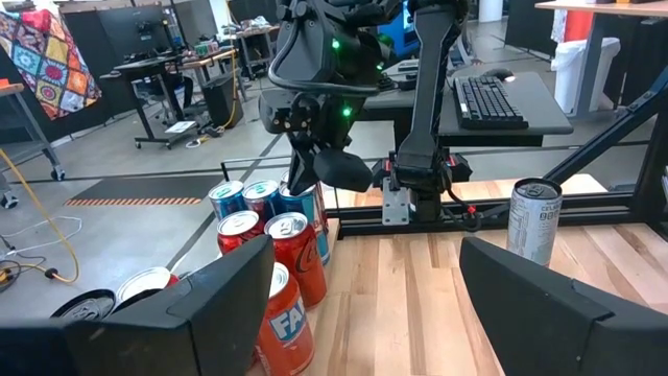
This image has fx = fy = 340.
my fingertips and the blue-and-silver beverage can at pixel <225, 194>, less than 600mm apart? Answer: Yes.
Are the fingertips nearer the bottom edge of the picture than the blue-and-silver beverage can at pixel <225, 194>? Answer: Yes.
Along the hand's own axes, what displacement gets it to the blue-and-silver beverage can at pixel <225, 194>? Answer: Left: 172mm, down: 117mm, forward: 362mm.
